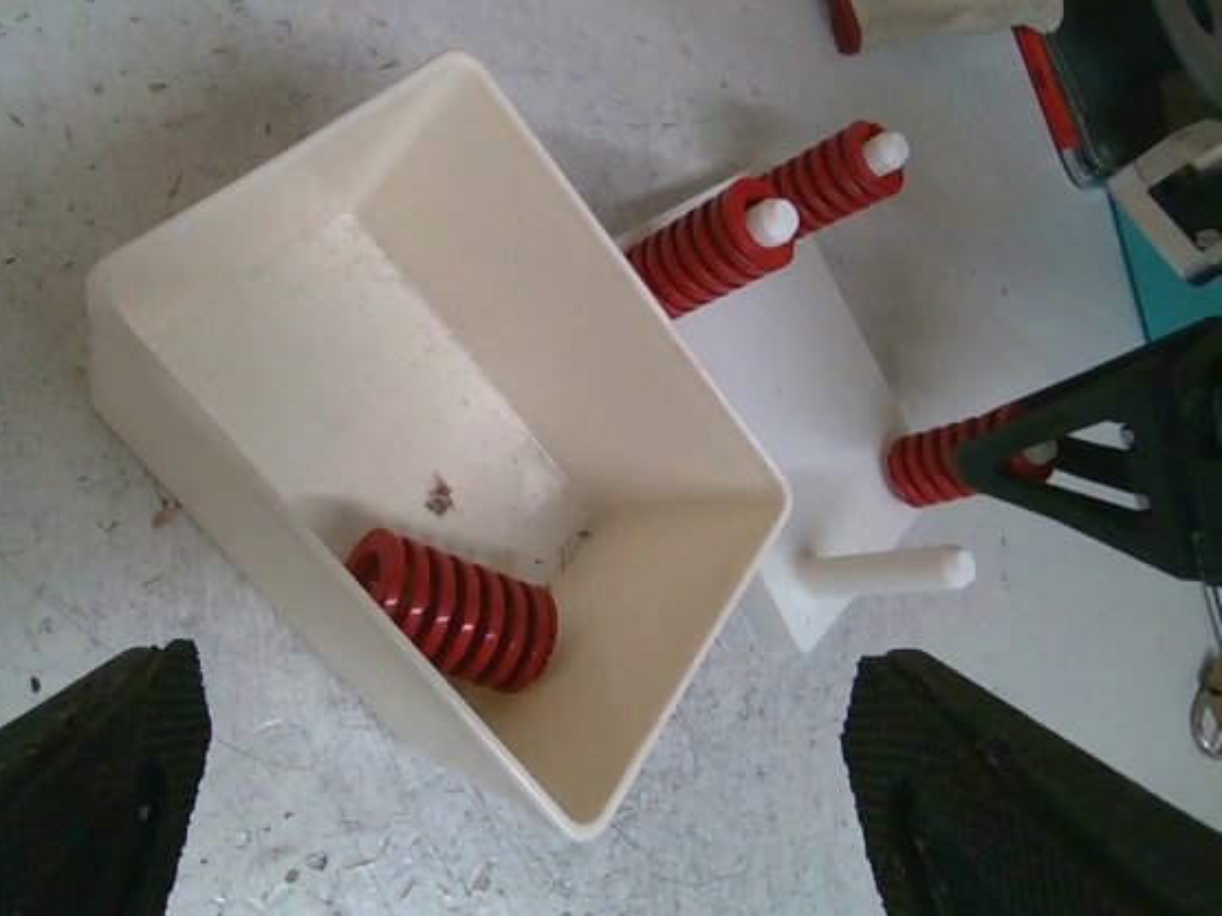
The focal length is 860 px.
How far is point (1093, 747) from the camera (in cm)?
41.8
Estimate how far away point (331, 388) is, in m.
0.237
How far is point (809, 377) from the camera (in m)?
0.337
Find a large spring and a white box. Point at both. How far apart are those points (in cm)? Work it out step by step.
Large spring: at (729, 243), depth ≈ 25.5 cm
White box: at (401, 309), depth ≈ 25.6 cm
Gap across the image ≈ 9.9 cm
Depth gap = 25.6 - 25.5 = 0.1 cm
Straight-line distance = √(gap across the image² + depth gap²) = √(9.9² + 0.1²) = 9.9 cm
